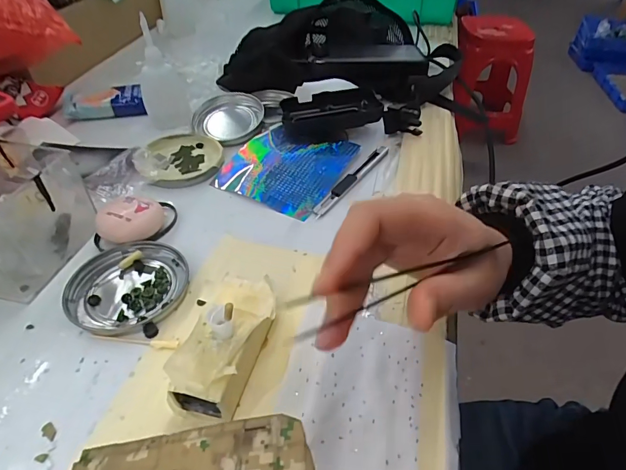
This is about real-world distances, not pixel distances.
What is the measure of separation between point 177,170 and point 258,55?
189 mm

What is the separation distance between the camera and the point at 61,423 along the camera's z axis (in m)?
0.24

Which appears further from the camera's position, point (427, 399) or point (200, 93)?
point (200, 93)

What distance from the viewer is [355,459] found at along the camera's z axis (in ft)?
0.72

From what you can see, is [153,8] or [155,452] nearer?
[155,452]

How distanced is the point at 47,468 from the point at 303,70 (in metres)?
0.46

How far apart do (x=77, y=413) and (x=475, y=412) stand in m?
0.37

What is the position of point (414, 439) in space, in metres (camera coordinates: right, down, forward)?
(0.058, 0.116, 0.224)

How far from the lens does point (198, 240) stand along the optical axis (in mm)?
345

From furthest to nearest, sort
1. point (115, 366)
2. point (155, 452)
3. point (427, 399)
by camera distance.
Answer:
point (115, 366)
point (427, 399)
point (155, 452)

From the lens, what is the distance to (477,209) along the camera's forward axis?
0.28 metres

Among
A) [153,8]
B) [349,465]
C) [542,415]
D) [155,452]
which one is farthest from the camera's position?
[153,8]

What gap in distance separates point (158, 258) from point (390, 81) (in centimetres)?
35.3

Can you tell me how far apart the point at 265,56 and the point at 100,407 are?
412 mm

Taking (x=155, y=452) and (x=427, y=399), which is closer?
(x=155, y=452)

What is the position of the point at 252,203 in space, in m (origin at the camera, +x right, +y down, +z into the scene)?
(-0.054, -0.028, 0.372)

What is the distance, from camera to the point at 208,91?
506mm

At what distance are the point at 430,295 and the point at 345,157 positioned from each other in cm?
26.6

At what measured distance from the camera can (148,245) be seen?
0.33m

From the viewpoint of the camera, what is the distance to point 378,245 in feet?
0.62

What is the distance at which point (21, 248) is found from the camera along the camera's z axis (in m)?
0.29

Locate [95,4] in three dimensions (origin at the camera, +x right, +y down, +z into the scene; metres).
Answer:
(-0.290, -0.310, 0.575)

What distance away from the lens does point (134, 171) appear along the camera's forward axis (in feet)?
1.30
